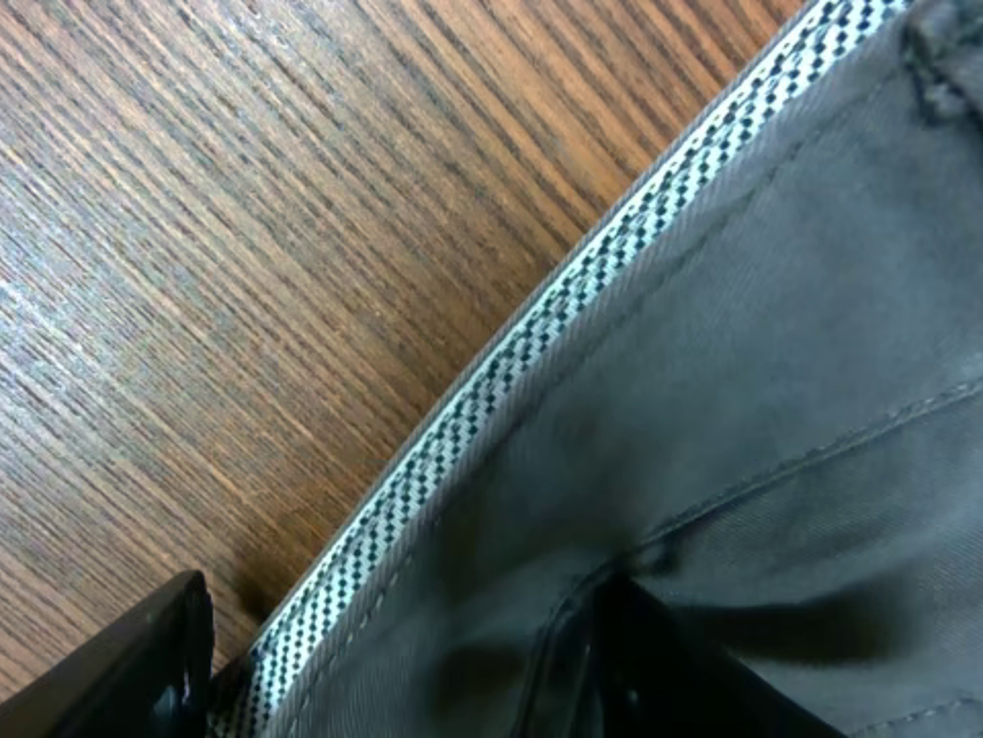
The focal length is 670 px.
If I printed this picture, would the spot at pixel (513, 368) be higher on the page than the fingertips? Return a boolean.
true
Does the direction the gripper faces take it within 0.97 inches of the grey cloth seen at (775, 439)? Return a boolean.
false
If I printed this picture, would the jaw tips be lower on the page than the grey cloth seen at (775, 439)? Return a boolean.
true
